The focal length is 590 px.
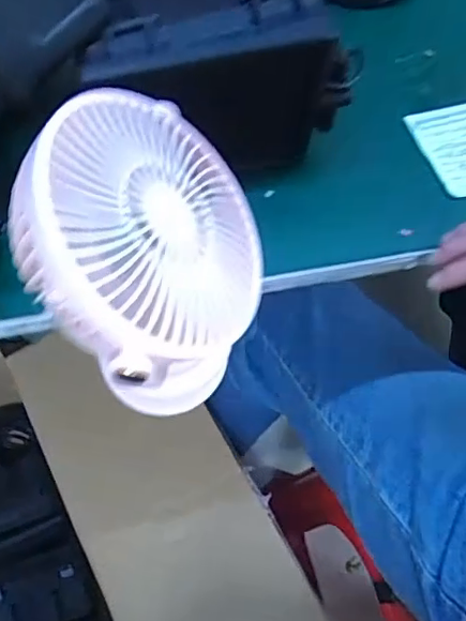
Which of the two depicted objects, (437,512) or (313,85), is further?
(437,512)

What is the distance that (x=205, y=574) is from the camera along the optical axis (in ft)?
2.365

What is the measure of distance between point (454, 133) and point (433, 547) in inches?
12.84

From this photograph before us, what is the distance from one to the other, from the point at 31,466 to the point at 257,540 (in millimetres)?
434

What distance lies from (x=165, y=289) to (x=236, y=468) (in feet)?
1.693

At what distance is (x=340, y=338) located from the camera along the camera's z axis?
0.706 metres

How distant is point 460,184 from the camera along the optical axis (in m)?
0.476

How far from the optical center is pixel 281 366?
67.5 centimetres

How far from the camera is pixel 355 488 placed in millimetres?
574

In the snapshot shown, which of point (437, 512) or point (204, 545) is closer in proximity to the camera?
point (437, 512)

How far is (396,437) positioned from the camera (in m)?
0.548

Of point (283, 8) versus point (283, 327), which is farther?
point (283, 327)

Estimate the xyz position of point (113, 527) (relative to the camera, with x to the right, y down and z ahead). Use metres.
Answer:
(-0.154, 0.270, 0.727)

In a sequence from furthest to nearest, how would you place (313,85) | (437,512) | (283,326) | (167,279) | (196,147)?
(283,326), (437,512), (313,85), (196,147), (167,279)

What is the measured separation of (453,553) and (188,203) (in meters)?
0.351

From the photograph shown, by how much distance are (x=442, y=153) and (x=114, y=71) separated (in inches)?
10.48

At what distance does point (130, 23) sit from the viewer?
0.379 m

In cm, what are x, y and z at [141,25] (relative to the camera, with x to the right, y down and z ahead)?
(-6.2, -18.7, 38.3)

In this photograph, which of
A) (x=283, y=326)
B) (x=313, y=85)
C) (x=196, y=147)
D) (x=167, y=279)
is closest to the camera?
(x=167, y=279)

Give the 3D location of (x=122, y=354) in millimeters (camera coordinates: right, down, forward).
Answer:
(-54, 21, 276)

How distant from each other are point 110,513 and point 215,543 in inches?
5.27

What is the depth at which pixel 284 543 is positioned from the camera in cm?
73.4

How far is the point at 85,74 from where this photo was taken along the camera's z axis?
1.178 ft
